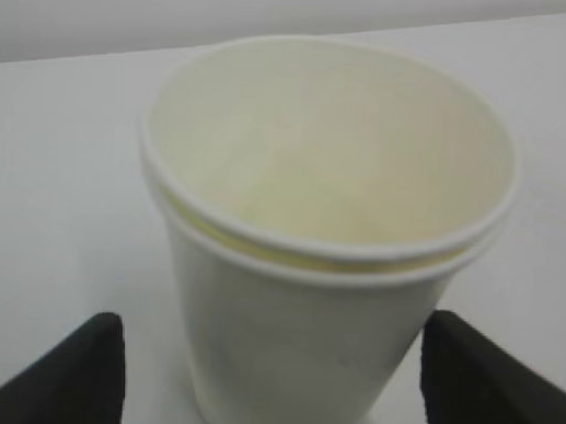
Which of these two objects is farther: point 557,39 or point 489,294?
point 557,39

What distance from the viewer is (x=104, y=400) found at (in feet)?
0.33

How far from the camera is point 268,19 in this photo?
1.196 feet

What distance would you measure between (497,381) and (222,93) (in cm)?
8.6

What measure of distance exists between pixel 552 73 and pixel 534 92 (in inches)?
1.38

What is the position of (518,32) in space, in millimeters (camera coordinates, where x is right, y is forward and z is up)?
(173, 406, 132)

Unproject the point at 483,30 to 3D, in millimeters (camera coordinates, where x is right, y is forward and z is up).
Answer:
(147, 404, 134)

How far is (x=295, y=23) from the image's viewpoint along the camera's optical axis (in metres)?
0.37

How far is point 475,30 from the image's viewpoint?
403mm

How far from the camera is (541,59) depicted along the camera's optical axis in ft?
1.22

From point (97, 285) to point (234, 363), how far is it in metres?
0.09

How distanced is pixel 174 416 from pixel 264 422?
0.114 ft

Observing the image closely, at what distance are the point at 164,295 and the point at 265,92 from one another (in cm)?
8.5

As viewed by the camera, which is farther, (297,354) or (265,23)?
(265,23)

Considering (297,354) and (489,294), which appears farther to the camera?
(489,294)

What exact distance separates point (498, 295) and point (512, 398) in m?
0.13

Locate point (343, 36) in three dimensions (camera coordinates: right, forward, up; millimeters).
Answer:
(42, 381, 123)

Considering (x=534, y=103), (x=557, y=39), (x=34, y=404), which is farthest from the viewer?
(x=557, y=39)

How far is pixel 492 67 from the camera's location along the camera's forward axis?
1.165ft

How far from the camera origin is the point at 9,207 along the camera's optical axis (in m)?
0.21

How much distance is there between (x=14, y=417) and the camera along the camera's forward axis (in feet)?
0.24

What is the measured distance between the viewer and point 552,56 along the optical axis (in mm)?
376

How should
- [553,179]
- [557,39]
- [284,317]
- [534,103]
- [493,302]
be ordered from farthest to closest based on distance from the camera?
1. [557,39]
2. [534,103]
3. [553,179]
4. [493,302]
5. [284,317]
